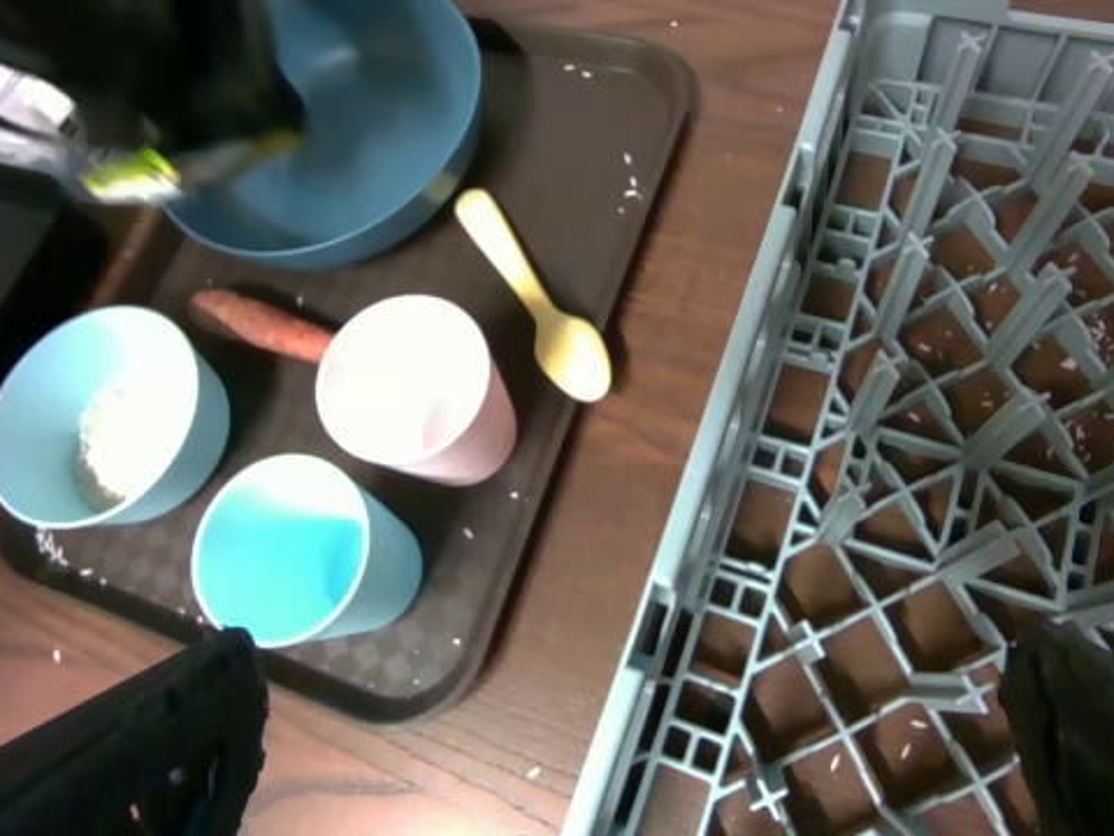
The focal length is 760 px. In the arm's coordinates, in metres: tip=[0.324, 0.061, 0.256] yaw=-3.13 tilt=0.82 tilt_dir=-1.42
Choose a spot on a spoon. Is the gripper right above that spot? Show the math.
Spoon: pixel (572, 356)
Spot straight below the gripper: (709, 707)
Error right in the picture: about -0.062 m
Error up in the picture: about 0.166 m
Picture right, in the arm's axes = (cos(yaw), sin(yaw)) = (cos(-3.13), sin(-3.13)) = (-1.000, -0.012)
Picture up, in the arm's axes = (-sin(yaw), cos(yaw)) = (0.012, -1.000)
Move = error right * picture right + error up * picture up = -0.062 * (-1.000, -0.012) + 0.166 * (0.012, -1.000) = (0.064, -0.165) m
Goal = tip + move = (0.324, 0.061) + (0.064, -0.165) = (0.388, -0.104) m
Length of the move = sqrt(0.064^2 + (-0.165)^2) = 0.177 m
Lined up (within 0.02 m)? 0.177 >= 0.02, so no
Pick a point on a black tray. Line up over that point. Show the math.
Black tray: pixel (567, 119)
Spot straight below the gripper: (709, 707)
Error right in the picture: about -0.074 m
Error up in the picture: about 0.335 m
Picture right, in the arm's axes = (cos(yaw), sin(yaw)) = (cos(-3.13), sin(-3.13)) = (-1.000, -0.012)
Picture up, in the arm's axes = (-sin(yaw), cos(yaw)) = (0.012, -1.000)
Move = error right * picture right + error up * picture up = -0.074 * (-1.000, -0.012) + 0.335 * (0.012, -1.000) = (0.078, -0.334) m
Goal = tip + move = (0.324, 0.061) + (0.078, -0.334) = (0.402, -0.273) m
Length of the move = sqrt(0.078^2 + (-0.334)^2) = 0.343 m
Lined up to begin with (within 0.02 m)? 0.343 >= 0.02, so no
